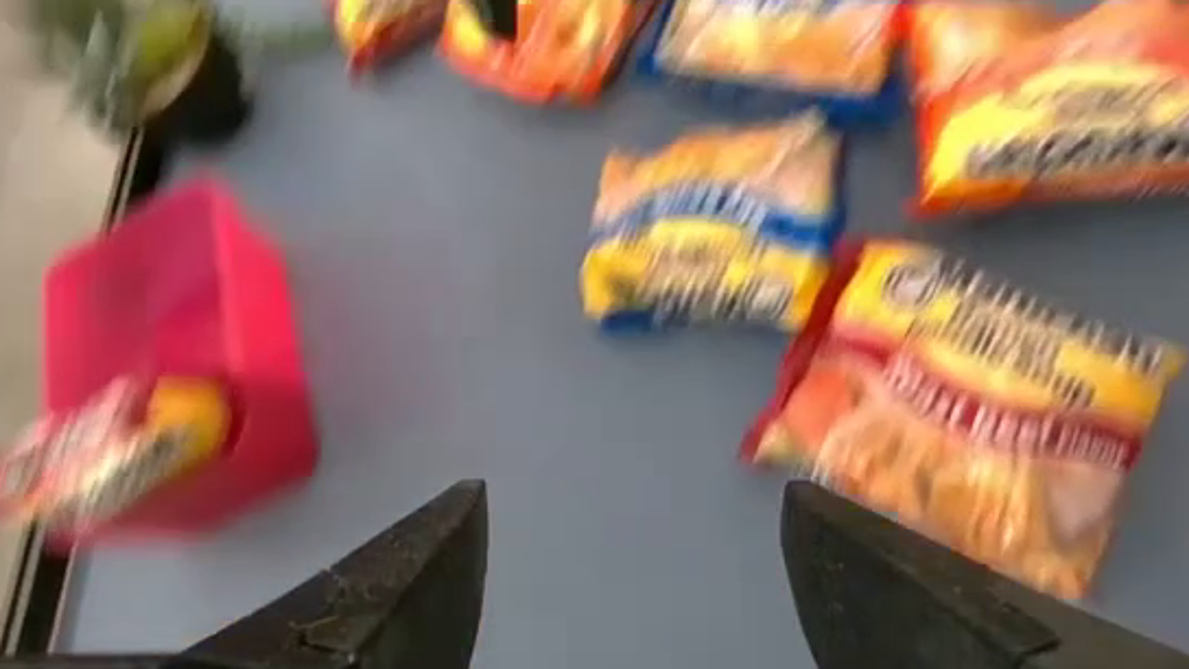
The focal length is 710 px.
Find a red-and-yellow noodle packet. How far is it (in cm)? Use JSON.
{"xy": [101, 453], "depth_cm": 31.3}
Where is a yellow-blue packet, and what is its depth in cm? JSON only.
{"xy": [787, 49], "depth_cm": 35.2}
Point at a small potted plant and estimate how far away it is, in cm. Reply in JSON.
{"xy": [136, 42], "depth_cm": 44.7}
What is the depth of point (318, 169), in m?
0.47
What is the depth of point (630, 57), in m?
0.41
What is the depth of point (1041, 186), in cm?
28.3
